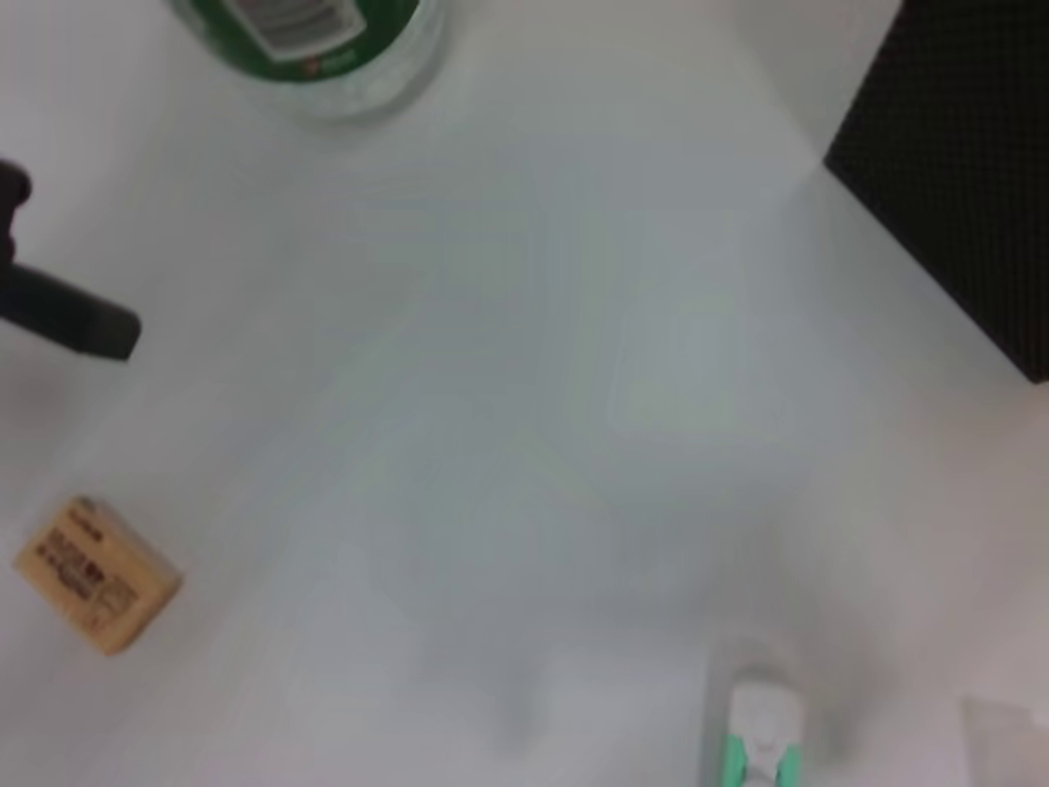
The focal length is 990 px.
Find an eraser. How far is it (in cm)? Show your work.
Pixel: (100, 574)
Opposite edges: (43, 523), (149, 620)
Size in pixels = sqrt((149 - 43)**2 + (620 - 523)**2) = 144 px
Physical size ~ 3.4 cm
Distance = focal length * physical size / size in pixels = 990 * 3.4 / 144 = 23.4 cm
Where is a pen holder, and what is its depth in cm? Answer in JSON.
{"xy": [969, 164], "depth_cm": 18.1}
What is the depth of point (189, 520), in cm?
24.1
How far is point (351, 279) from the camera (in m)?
0.245
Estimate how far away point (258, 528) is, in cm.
23.9
